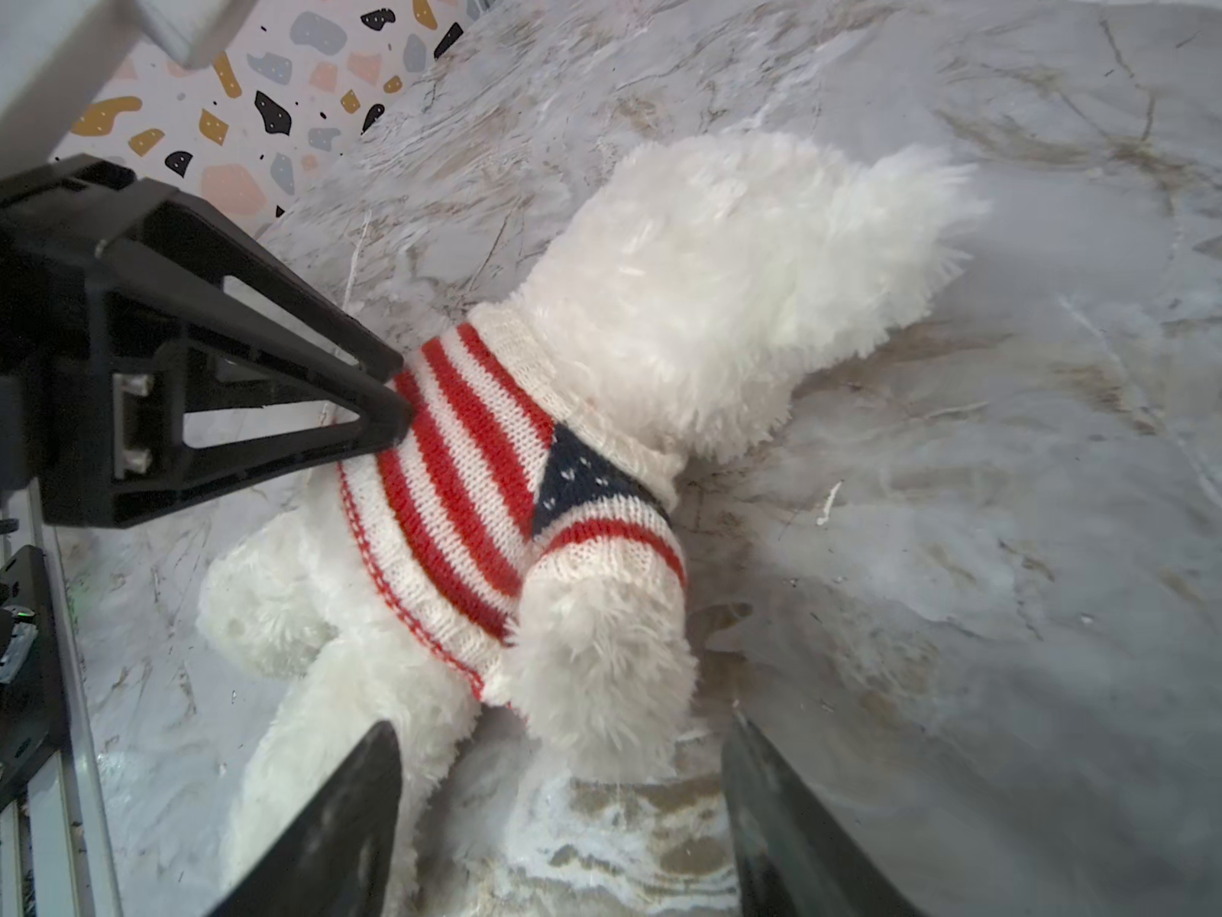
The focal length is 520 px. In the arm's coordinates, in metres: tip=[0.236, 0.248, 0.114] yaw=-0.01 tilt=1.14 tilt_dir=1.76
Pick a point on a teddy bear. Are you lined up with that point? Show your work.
Teddy bear: pixel (468, 571)
Spot straight below the gripper: (631, 777)
Error right in the picture ≈ -0.036 m
Error up in the picture ≈ 0.047 m
Picture right, in the arm's axes = (cos(yaw), sin(yaw)) = (cos(-0.01), sin(-0.01)) = (1.000, -0.010)
Picture up, in the arm's axes = (-sin(yaw), cos(yaw)) = (0.010, 1.000)
Move = error right × picture right + error up × picture up = -0.036 × (1.000, -0.010) + 0.047 × (0.010, 1.000) = (-0.036, 0.047) m
Target = tip + move = (0.236, 0.248) + (-0.036, 0.047) = (0.200, 0.295) m
Length of the move = √((-0.036)² + 0.047²) = 0.059 m
Lined up (within 0.02 m)? 0.059 ≥ 0.02, so no
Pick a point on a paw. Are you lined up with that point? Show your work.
Paw: pixel (600, 663)
Spot straight below the gripper: (631, 777)
Error right in the picture ≈ 0.001 m
Error up in the picture ≈ 0.020 m
Picture right, in the arm's axes = (cos(yaw), sin(yaw)) = (cos(-0.01), sin(-0.01)) = (1.000, -0.010)
Picture up, in the arm's axes = (-sin(yaw), cos(yaw)) = (0.010, 1.000)
Move = error right × picture right + error up × picture up = 0.001 × (1.000, -0.010) + 0.020 × (0.010, 1.000) = (0.001, 0.020) m
Target = tip + move = (0.236, 0.248) + (0.001, 0.020) = (0.237, 0.268) m
Length of the move = √(0.001² + 0.020²) = 0.02002 m
Lined up (within 0.02 m)? 0.02002 ≥ 0.02, so no
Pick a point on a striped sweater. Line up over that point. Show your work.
Striped sweater: pixel (514, 491)
Spot straight below the gripper: (631, 777)
Error right in the picture ≈ -0.019 m
Error up in the picture ≈ 0.064 m
Picture right, in the arm's axes = (cos(yaw), sin(yaw)) = (cos(-0.01), sin(-0.01)) = (1.000, -0.010)
Picture up, in the arm's axes = (-sin(yaw), cos(yaw)) = (0.010, 1.000)
Move = error right × picture right + error up × picture up = -0.019 × (1.000, -0.010) + 0.064 × (0.010, 1.000) = (-0.018, 0.064) m
Target = tip + move = (0.236, 0.248) + (-0.018, 0.064) = (0.218, 0.312) m
Length of the move = √((-0.018)² + 0.064²) = 0.066 m
Lined up before the move (within 0.02 m)? 0.066 ≥ 0.02, so no
